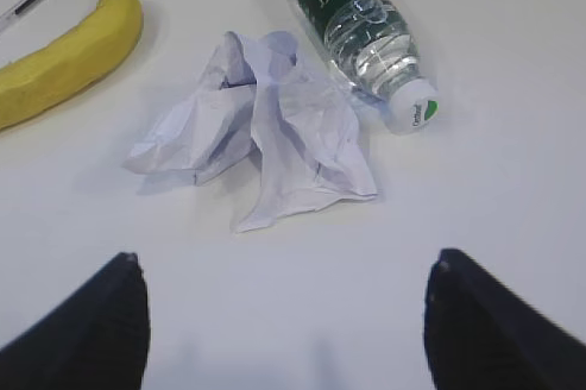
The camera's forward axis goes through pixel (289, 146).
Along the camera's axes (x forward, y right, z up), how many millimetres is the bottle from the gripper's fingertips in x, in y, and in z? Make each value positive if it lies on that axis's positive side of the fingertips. (294, 55, 105)
